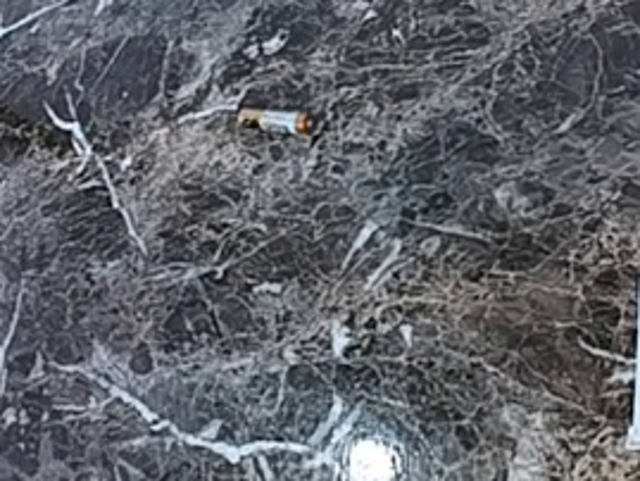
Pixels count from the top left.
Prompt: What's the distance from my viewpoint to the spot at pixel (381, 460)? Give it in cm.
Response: ~30.4 centimetres

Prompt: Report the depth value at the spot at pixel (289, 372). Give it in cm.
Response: ~34.1 centimetres

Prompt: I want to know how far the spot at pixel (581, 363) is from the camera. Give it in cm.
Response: ~27.2 centimetres

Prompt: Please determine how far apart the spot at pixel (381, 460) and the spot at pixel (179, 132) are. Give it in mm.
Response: ~213 millimetres

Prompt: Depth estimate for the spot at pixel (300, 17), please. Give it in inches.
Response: ~16.0 inches

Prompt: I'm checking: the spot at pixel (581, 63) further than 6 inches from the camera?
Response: yep

